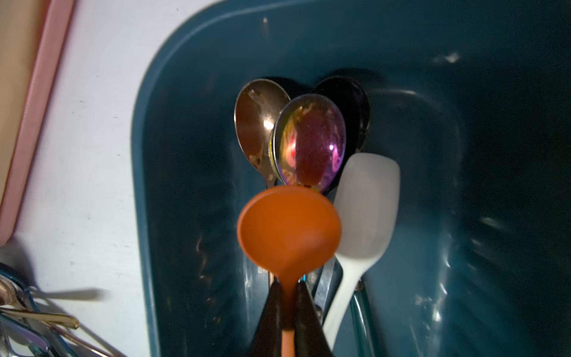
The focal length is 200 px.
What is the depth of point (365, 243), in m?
0.101
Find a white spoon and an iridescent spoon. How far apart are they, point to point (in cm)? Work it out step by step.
White spoon: pixel (365, 203), depth ≈ 10.0 cm
Iridescent spoon: pixel (308, 136), depth ≈ 9.4 cm
Difference across the image ≈ 4.2 cm
Depth difference = 10.0 - 9.4 = 0.6 cm
Distance = √(difference across the image² + depth difference²) = √(4.2² + 0.6²) = 4.2 cm
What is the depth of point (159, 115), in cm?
8.4
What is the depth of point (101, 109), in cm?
15.3
